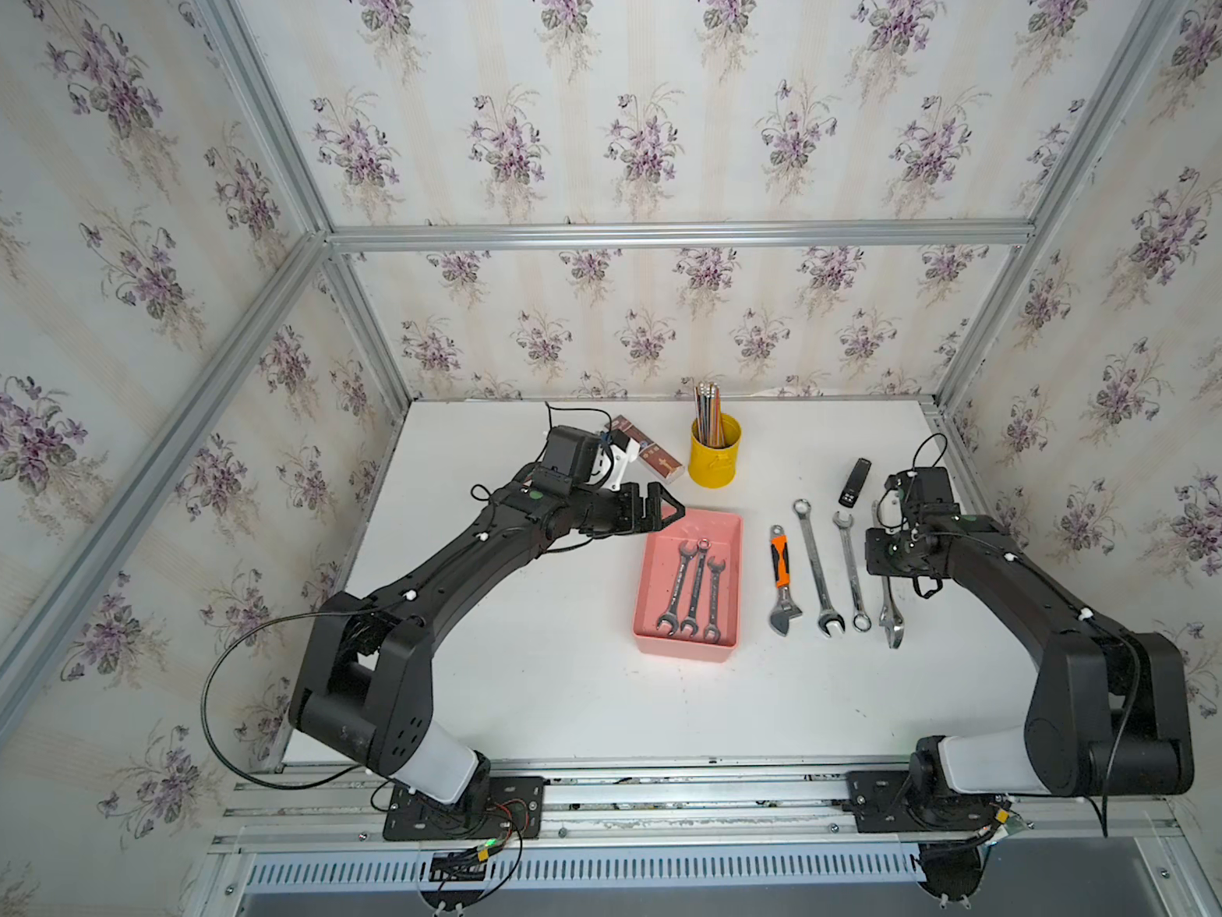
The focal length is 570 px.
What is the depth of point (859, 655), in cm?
90.2
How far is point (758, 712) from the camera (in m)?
0.830
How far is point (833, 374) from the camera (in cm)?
124.0
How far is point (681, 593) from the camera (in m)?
0.939
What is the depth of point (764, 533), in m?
1.020
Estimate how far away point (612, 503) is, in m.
0.748
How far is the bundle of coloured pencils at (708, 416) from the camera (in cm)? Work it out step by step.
Endpoints: (708, 384), (708, 447)
Real size ≈ 11.7 cm
Size in pixels = 447 - 384 = 63 px
Depth = focal length × real size / size in pixels = 570 × 11.7 / 63 = 105.9 cm
